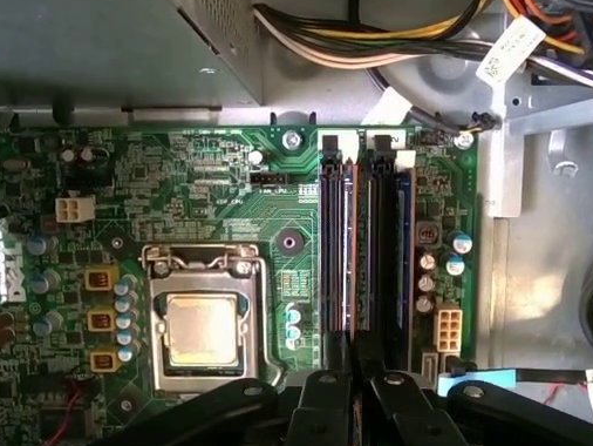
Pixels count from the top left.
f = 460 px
What depth would a depth sensor at the camera report for the motherboard, in cm? about 20.1 cm
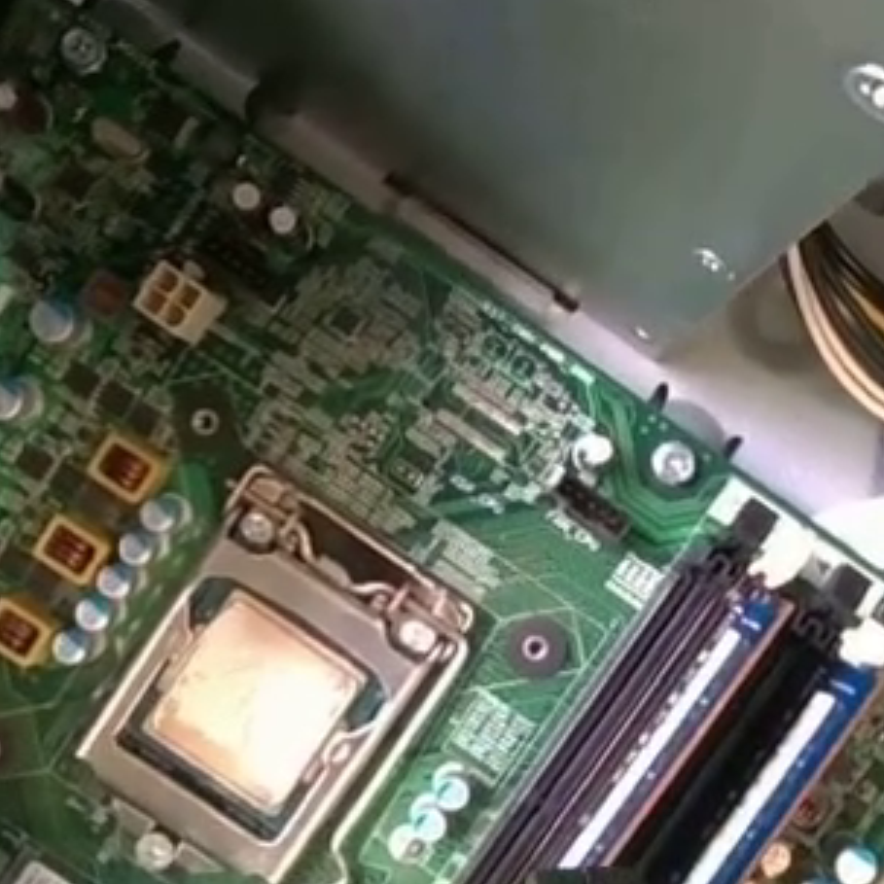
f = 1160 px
What depth would a depth sensor at the camera report for the processor socket seen at [307, 652], in cm? about 21.3 cm
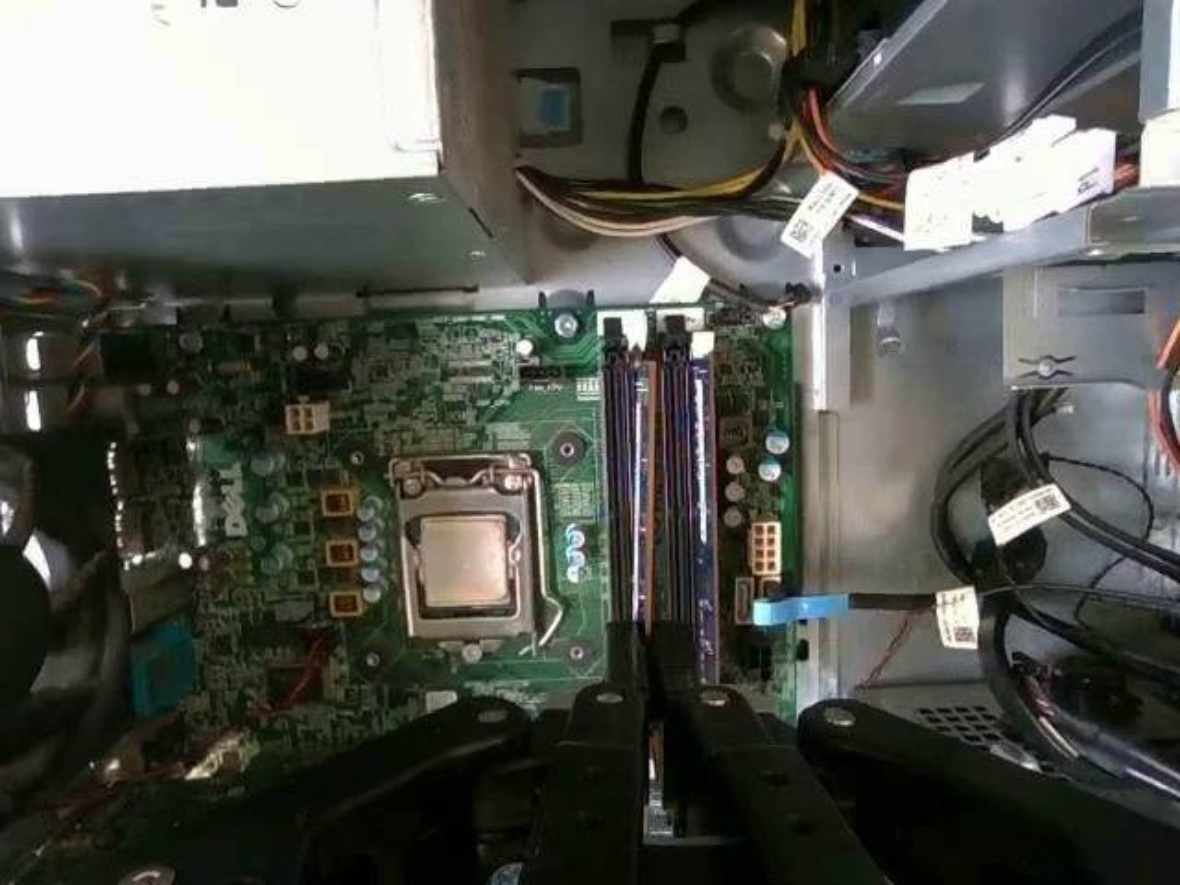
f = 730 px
What depth would a depth sensor at the camera report for the processor socket seen at [469, 539], in cm? about 25.7 cm
